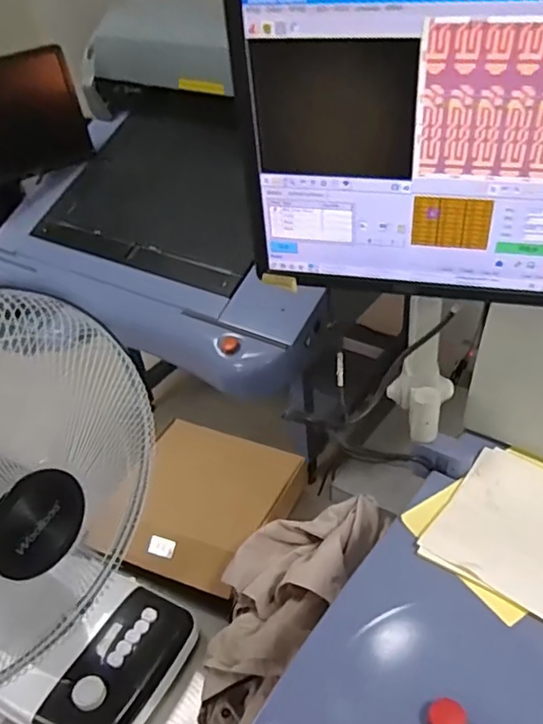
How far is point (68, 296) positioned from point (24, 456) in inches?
39.24

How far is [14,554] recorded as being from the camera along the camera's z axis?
634 millimetres

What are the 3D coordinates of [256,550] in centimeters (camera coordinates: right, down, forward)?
(-2.4, 31.5, 93.2)

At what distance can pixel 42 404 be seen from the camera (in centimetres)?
80.8

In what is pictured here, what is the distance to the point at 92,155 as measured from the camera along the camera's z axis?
1981mm

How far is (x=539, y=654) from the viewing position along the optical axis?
1.989ft

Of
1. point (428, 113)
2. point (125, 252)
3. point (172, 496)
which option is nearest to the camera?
point (428, 113)

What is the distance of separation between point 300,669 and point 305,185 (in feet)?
1.77

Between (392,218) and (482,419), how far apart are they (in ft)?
1.25

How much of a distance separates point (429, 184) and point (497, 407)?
0.39 metres

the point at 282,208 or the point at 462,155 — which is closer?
the point at 462,155

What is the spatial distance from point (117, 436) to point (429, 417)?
47.2cm

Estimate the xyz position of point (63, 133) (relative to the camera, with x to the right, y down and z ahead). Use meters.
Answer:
(-0.626, -0.680, 1.953)

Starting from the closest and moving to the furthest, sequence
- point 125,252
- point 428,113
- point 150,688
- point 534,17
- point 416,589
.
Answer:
point 534,17, point 428,113, point 416,589, point 150,688, point 125,252

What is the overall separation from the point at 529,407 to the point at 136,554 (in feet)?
2.37

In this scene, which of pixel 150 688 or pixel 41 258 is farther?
pixel 41 258

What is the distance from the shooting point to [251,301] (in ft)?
4.80

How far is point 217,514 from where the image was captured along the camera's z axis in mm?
1048

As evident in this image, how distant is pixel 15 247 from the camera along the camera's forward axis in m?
1.87

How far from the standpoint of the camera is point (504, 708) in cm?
57.5

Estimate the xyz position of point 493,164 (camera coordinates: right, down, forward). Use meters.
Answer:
(0.223, -0.193, 0.597)

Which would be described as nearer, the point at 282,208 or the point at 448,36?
the point at 448,36

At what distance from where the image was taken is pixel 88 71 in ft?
6.56
